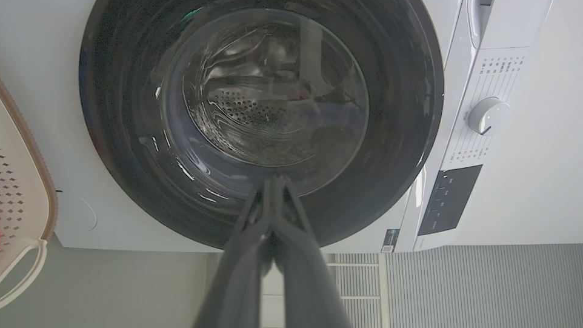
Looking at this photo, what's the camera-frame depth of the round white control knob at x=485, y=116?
Close to 44.9 cm.
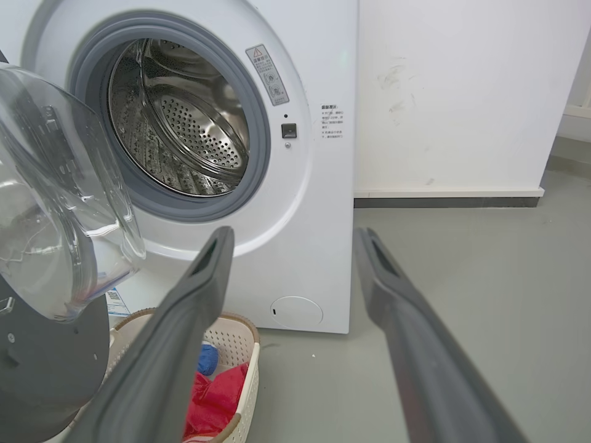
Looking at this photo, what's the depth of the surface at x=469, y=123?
Close to 96.4 cm.
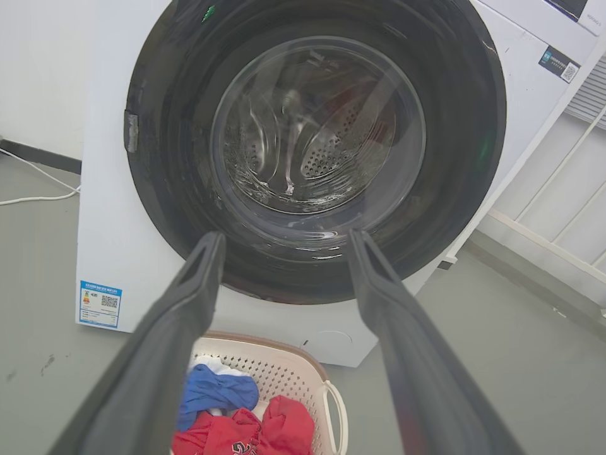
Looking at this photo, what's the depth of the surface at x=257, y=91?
Close to 40.8 cm.
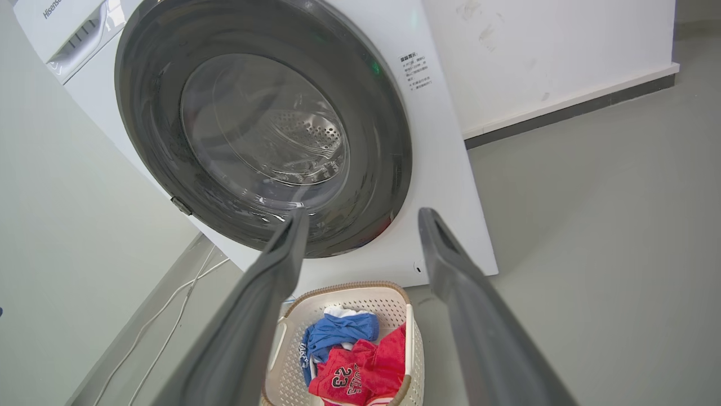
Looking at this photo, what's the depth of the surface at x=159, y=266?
Close to 123.1 cm.
